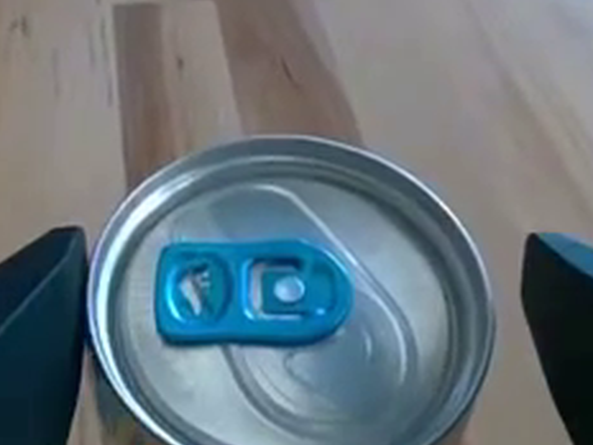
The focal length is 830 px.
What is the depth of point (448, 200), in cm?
29.3
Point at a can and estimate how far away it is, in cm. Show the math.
Pixel: (292, 310)
Edge pixels: (99, 362), (493, 352)
Size in pixels = √((493 − 99)² + (362 − 352)²) = 394 px
True size ≈ 4.9 cm
Depth = focal length × true size / size in pixels = 830 × 4.9 / 394 = 10.3 cm
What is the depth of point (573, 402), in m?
0.093
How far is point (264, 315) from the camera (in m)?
0.106
